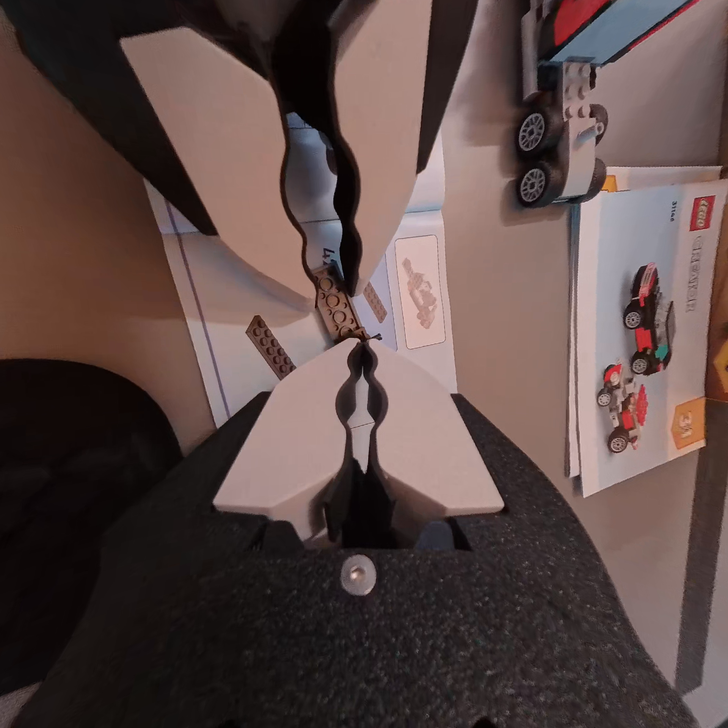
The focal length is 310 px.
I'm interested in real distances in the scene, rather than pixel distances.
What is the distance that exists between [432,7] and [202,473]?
121 millimetres

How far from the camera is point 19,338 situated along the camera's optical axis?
0.114 m

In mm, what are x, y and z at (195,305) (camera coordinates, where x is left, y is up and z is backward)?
(71, 25, -129)

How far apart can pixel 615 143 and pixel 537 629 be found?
247mm

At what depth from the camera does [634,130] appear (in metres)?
0.181

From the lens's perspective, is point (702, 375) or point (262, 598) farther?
point (702, 375)

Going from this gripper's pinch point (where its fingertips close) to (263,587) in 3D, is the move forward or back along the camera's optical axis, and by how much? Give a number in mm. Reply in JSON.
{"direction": "back", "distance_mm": 96}

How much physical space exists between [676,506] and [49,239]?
44.3 centimetres

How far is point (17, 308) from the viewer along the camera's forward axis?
0.112m

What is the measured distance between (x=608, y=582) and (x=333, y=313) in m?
0.125

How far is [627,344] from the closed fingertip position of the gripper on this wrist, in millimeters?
191

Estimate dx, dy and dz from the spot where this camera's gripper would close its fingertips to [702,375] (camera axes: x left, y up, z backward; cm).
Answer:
(-26.2, -1.7, -9.0)

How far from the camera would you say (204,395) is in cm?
13.7

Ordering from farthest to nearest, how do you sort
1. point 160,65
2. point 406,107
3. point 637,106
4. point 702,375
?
point 702,375
point 637,106
point 406,107
point 160,65

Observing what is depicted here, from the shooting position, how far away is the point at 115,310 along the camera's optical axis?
0.121 metres

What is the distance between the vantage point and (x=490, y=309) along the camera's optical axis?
0.568ft

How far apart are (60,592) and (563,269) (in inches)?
11.14

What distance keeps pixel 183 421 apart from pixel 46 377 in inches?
1.87

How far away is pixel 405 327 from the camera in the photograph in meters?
0.159

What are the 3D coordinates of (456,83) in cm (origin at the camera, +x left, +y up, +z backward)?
(-4.4, 13.4, -14.6)

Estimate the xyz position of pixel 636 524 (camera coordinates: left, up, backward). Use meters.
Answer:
(-0.221, -0.130, -0.248)

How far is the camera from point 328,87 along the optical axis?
2.92 inches

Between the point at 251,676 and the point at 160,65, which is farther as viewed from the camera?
the point at 160,65

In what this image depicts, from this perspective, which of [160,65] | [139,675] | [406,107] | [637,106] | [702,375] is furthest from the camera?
[702,375]

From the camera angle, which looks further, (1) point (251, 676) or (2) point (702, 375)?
(2) point (702, 375)

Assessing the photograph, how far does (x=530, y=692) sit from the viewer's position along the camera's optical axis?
39mm

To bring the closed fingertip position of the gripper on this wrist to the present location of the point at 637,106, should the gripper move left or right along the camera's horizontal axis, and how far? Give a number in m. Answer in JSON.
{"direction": "right", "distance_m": 0.162}
